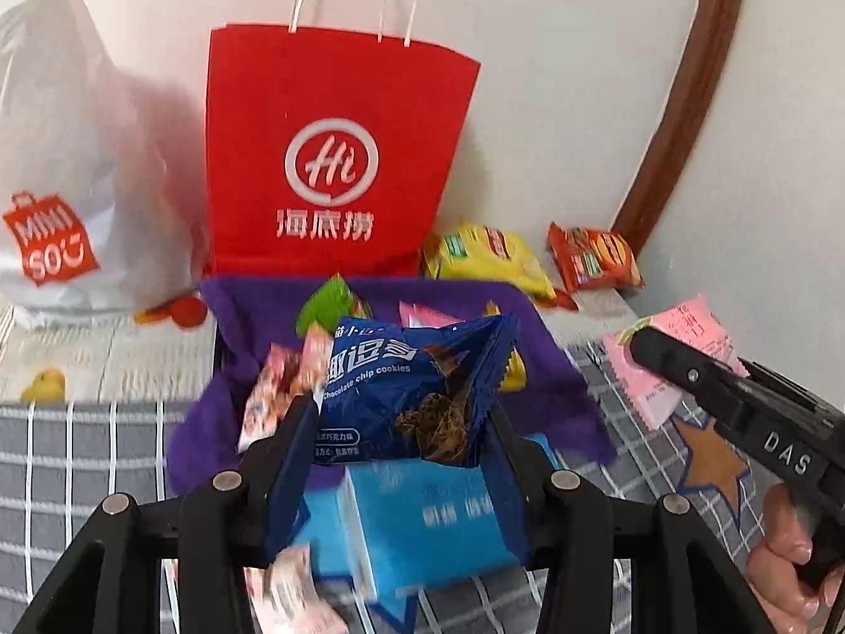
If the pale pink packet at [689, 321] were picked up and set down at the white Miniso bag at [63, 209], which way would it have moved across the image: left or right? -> left
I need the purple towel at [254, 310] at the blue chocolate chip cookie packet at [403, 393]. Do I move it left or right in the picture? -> right
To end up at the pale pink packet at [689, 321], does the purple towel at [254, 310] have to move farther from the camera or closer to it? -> closer
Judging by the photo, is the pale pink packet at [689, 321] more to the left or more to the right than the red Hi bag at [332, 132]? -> right
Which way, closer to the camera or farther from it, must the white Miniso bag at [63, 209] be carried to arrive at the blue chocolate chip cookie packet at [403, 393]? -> closer
